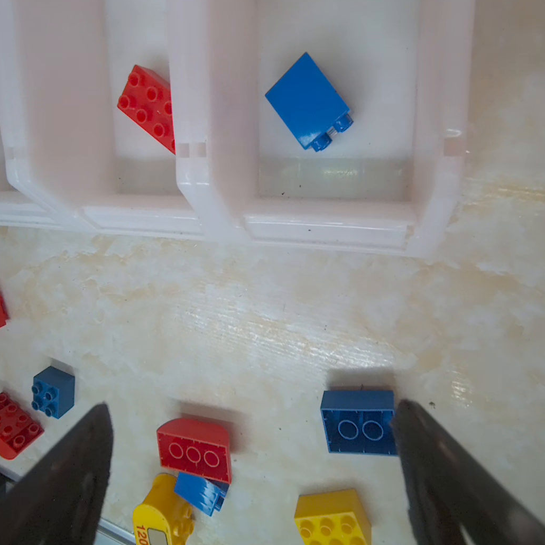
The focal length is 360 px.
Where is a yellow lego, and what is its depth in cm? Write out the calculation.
Position in the image: (331, 519)
Opposite edges: (294, 520), (368, 520)
Size in pixels = 368 − 294 = 74 px
Real size ≈ 5.4 cm
Depth = focal length × real size / size in pixels = 360 × 5.4 / 74 = 26.3 cm
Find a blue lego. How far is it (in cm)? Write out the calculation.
Position in the image: (303, 97)
Opposite edges: (285, 73), (330, 133)
Size in pixels = √((330 − 285)² + (133 − 73)²) = 75 px
Real size ≈ 4.0 cm
Depth = focal length × real size / size in pixels = 360 × 4.0 / 75 = 19.2 cm
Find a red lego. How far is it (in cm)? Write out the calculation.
Position in the image: (193, 444)
Opposite edges: (157, 437), (230, 456)
Size in pixels = √((230 − 157)² + (456 − 437)²) = 75 px
Real size ≈ 6.3 cm
Depth = focal length × real size / size in pixels = 360 × 6.3 / 75 = 30.2 cm
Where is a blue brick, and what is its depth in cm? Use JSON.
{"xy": [356, 412], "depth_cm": 23.8}
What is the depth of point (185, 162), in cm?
18.0
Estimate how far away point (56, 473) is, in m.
0.069
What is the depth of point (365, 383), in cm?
25.3
